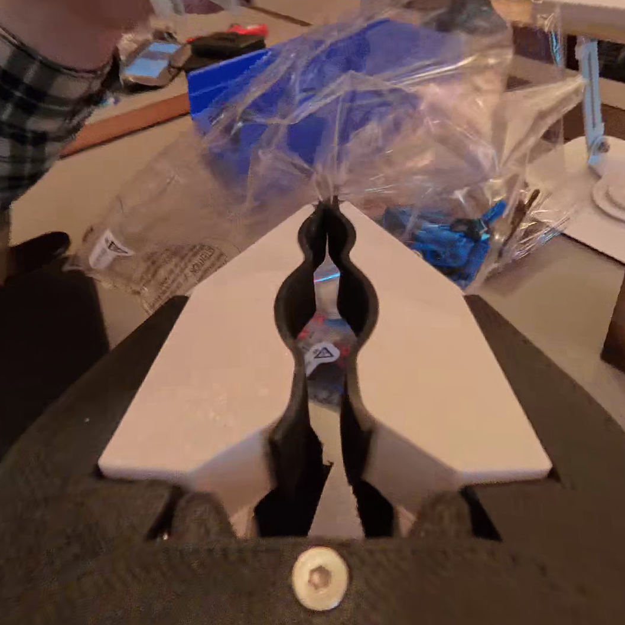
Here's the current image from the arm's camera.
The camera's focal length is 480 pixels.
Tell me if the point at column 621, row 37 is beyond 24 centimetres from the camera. yes
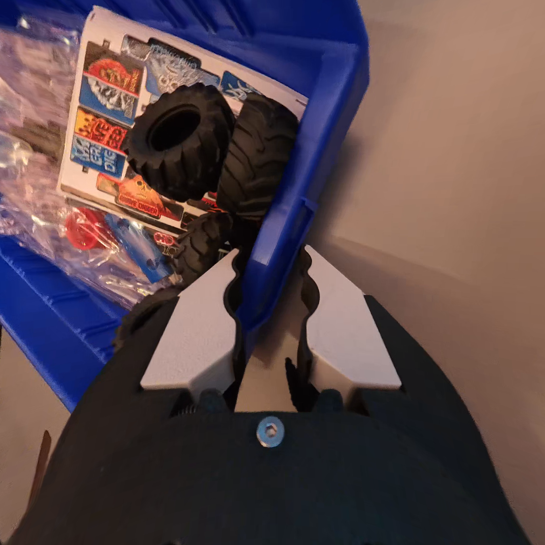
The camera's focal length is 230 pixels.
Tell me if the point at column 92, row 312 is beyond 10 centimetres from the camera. yes
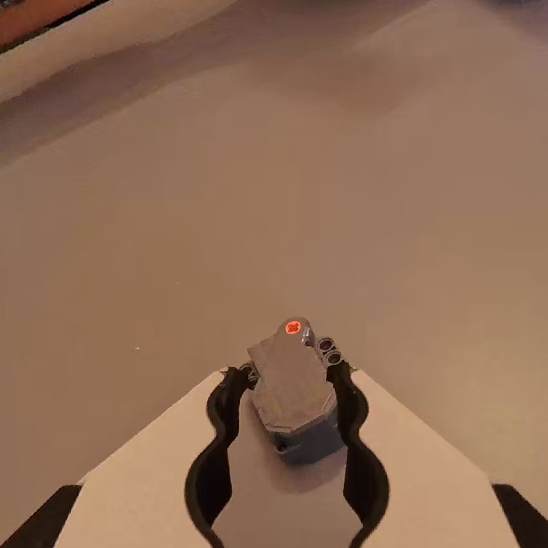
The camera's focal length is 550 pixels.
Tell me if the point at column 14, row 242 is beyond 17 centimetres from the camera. yes
